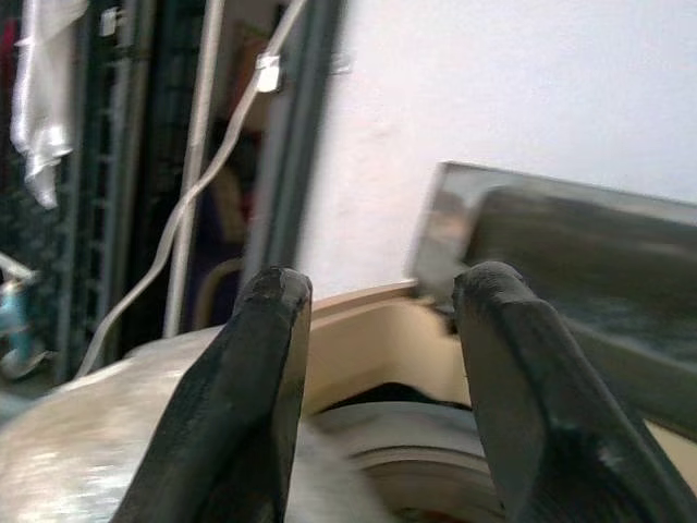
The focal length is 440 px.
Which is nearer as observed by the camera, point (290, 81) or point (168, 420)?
point (168, 420)

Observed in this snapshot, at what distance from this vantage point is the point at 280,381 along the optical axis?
62mm

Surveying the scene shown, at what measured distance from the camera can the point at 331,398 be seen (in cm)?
44.9

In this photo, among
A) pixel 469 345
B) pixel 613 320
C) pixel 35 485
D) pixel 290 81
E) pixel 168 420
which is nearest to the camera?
pixel 168 420

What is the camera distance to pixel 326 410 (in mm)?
452

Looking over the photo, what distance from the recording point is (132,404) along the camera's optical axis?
0.725 ft

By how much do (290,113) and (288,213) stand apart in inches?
7.07

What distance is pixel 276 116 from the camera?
80.1 centimetres

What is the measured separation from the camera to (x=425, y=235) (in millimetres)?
468

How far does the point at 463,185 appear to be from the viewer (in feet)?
1.452

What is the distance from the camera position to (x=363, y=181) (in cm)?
75.4

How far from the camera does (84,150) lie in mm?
1298

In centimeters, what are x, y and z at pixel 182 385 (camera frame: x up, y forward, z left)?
(-1.9, 6.4, 2.4)

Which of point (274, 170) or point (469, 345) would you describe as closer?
point (469, 345)

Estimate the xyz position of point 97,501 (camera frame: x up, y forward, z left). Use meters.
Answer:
(-0.096, 0.175, 0.100)

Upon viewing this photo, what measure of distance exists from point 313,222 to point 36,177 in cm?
103.7

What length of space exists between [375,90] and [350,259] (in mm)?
286

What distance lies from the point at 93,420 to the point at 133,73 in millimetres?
1255

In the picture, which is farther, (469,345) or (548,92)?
(548,92)

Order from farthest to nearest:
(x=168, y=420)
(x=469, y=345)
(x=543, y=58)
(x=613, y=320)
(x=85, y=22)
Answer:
(x=85, y=22) → (x=543, y=58) → (x=613, y=320) → (x=469, y=345) → (x=168, y=420)

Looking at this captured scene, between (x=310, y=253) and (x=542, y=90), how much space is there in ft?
1.573

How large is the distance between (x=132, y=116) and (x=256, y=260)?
0.709 meters

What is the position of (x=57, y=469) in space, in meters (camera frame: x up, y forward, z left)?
(-0.094, 0.197, 0.130)
